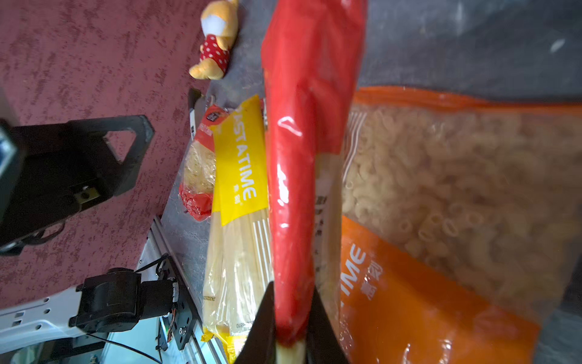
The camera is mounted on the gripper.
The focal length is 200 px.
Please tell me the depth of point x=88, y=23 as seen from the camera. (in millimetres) 469 mm.
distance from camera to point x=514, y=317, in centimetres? 10.8 cm.
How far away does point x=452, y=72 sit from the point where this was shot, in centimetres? 19.3 cm.
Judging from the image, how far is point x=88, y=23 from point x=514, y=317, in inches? 31.1 in.
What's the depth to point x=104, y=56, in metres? 0.499 m.
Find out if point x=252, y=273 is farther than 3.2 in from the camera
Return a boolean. True
